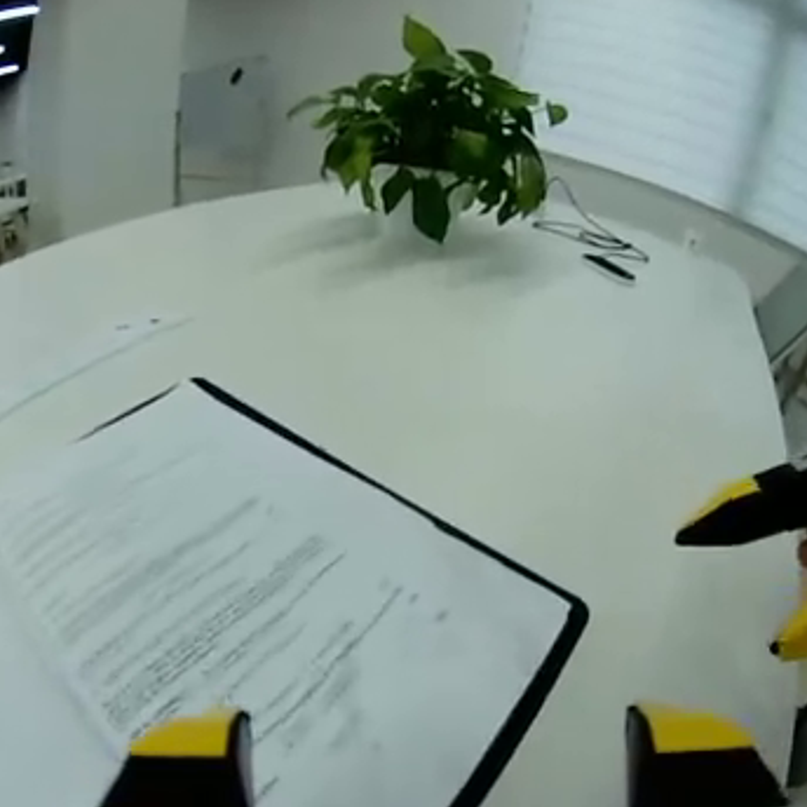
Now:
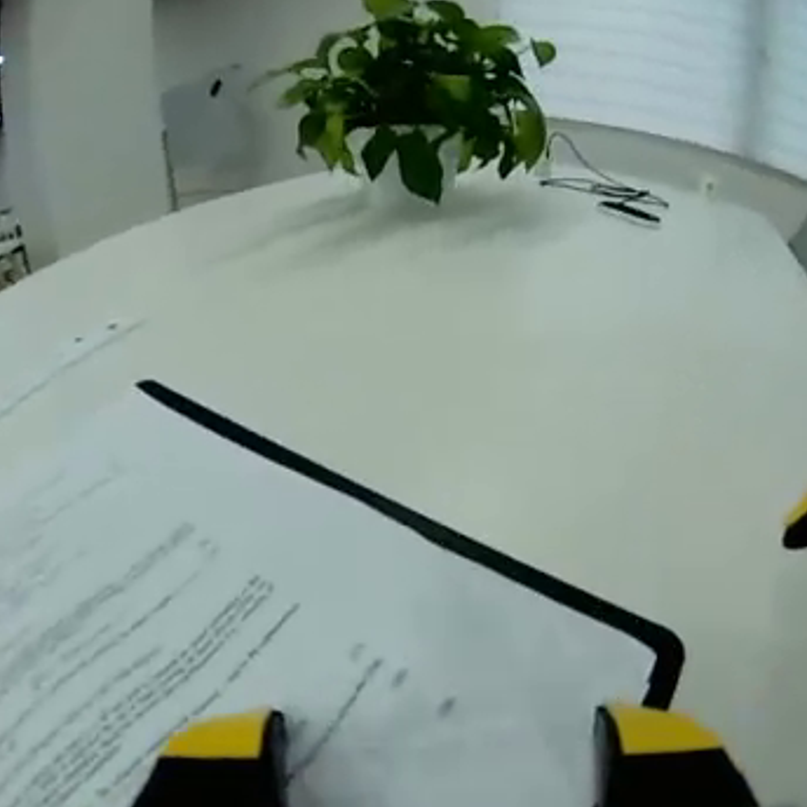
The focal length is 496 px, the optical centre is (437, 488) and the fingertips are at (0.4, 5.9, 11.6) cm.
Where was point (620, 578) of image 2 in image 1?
[555, 563]
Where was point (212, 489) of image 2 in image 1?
[274, 473]
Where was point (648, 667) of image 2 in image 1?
[562, 623]
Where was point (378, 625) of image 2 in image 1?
[397, 572]
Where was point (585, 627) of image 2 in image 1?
[531, 592]
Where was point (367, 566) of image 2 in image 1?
[389, 536]
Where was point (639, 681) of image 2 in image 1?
[559, 624]
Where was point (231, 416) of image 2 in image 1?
[274, 418]
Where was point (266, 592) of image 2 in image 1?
[322, 546]
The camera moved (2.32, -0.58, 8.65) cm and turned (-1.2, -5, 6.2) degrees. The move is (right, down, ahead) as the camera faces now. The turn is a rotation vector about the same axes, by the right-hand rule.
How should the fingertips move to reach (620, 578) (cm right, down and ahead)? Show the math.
In image 1: (555, 563)
Lens distortion: too large to triangulate
Depth by eye ≈ 16.6 cm
Right of the camera ≈ 6.5 cm
Down from the camera ≈ 3.2 cm
From the fingertips = (right, down, depth) − fingertips = (6.5, 3.2, 16.6) − (0.4, 5.9, 11.6) = (6.1, -2.7, 5.0) cm
Would the fingertips close on that exact spot? no
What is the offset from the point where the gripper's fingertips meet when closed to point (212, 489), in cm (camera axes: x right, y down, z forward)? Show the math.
In image 1: (274, 473)
Lens distortion: too large to triangulate
Depth by eye ≈ 18.7 cm
Right of the camera ≈ -9.1 cm
Down from the camera ≈ 0.0 cm
From the fingertips = (right, down, depth) − fingertips = (-9.1, 0.0, 18.7) − (0.4, 5.9, 11.6) = (-9.5, -5.9, 7.1) cm
Would the fingertips close on that exact spot? no
